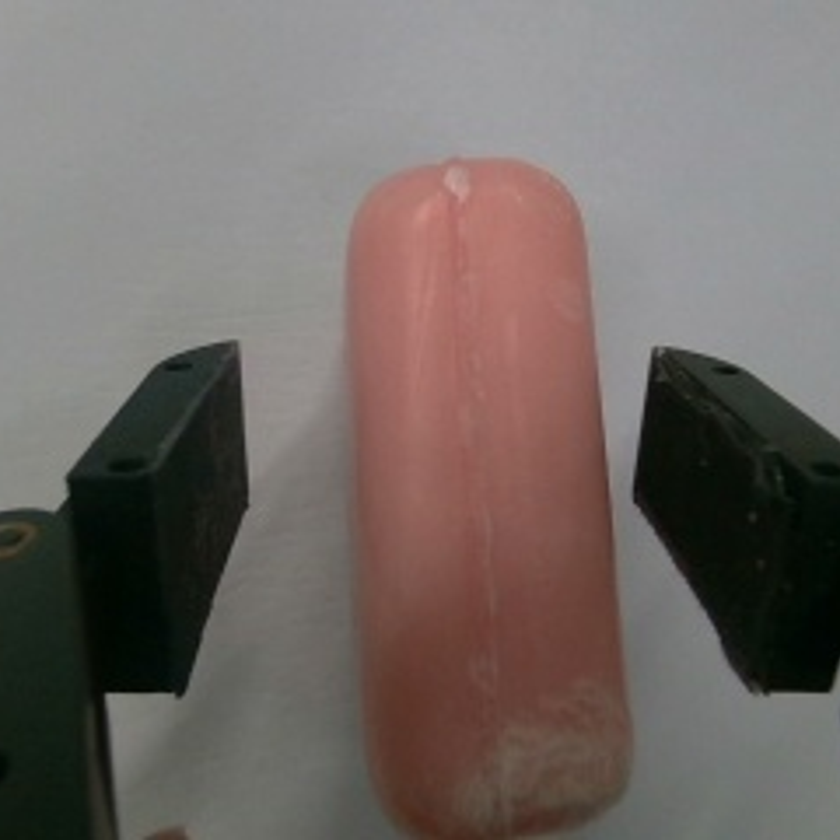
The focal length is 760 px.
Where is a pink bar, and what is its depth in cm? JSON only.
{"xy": [495, 687], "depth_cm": 7.9}
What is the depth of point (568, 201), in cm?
9.2
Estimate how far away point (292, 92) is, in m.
0.146
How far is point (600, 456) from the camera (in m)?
0.087
